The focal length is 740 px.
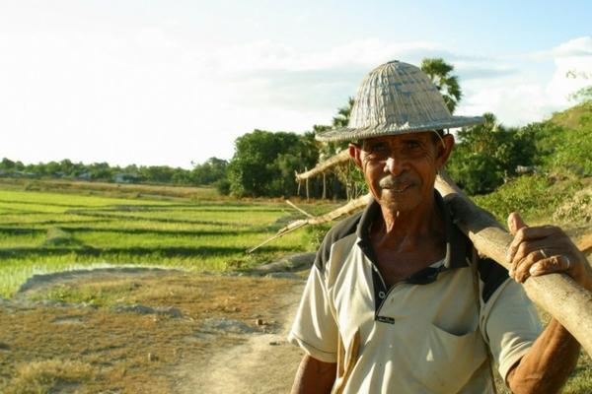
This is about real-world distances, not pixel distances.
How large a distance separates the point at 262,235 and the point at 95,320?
1295 cm

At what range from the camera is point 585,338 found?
4.00ft

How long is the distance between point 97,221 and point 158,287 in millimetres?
13342

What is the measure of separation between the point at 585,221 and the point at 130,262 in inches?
392

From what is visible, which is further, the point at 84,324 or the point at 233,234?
the point at 233,234

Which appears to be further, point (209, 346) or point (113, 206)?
point (113, 206)

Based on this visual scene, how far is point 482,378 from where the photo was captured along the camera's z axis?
186cm

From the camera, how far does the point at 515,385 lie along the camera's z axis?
5.44 ft

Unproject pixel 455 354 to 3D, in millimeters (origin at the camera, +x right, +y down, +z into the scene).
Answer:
(387, 383, 1796)

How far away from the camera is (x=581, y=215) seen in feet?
34.5

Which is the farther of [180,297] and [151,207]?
[151,207]

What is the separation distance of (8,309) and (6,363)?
2.83 meters

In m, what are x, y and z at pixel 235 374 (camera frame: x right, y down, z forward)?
(-0.58, 1.71, 7.11)

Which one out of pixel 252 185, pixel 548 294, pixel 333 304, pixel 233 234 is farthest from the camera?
pixel 252 185

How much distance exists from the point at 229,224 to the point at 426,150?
78.5 feet

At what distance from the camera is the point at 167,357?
7.60m

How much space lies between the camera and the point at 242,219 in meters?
28.8

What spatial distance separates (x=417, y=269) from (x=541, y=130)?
1525cm

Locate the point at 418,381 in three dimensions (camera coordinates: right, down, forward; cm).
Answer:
(30, 46, 182)

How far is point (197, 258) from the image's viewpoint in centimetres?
1719

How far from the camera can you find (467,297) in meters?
1.84

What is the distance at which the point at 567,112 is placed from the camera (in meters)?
13.8

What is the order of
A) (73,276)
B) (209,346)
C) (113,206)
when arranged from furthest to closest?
1. (113,206)
2. (73,276)
3. (209,346)
